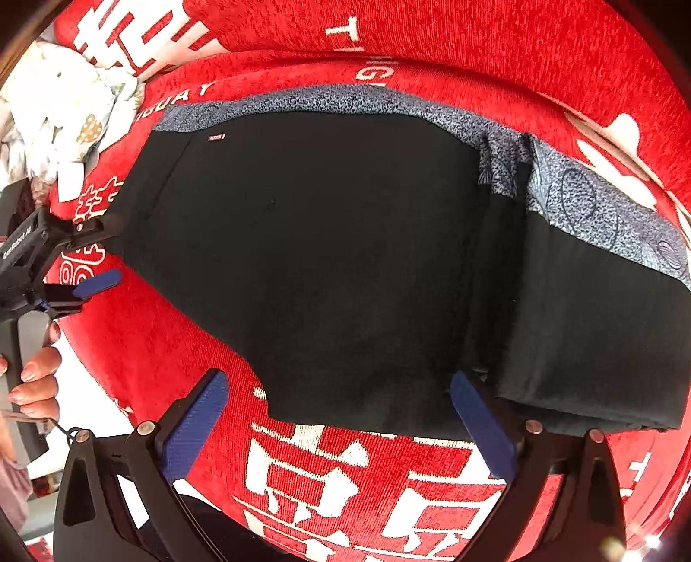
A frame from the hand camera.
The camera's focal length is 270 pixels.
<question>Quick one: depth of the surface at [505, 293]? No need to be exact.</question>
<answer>104 mm</answer>
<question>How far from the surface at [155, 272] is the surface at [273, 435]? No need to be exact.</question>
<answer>159 mm</answer>
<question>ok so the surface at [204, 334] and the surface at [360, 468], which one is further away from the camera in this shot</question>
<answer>The surface at [204, 334]</answer>
